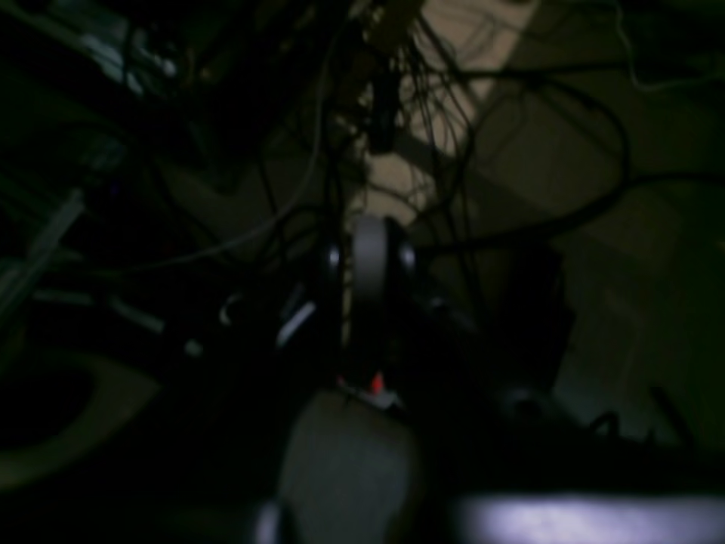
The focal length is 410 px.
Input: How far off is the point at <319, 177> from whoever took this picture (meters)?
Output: 0.613
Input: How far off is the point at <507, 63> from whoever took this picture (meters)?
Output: 0.622
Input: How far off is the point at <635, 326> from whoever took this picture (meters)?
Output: 0.502
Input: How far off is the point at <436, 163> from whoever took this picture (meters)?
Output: 0.567
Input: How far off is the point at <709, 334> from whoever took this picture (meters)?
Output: 0.503
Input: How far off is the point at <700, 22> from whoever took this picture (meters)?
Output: 0.617
